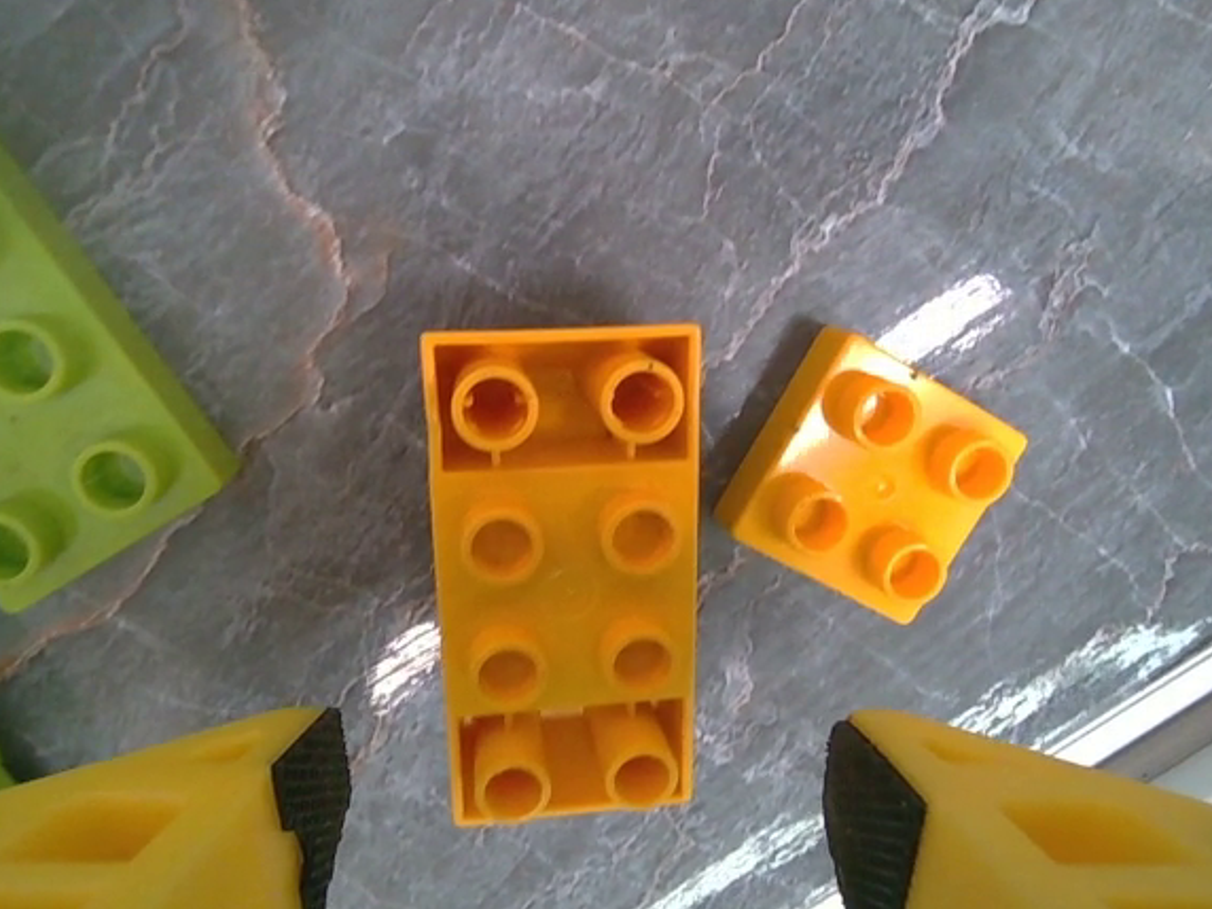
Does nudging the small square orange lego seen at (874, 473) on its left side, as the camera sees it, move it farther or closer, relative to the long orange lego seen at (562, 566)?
farther
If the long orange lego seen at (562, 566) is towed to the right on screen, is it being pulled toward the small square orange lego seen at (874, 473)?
yes
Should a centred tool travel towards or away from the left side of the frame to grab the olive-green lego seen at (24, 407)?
towards
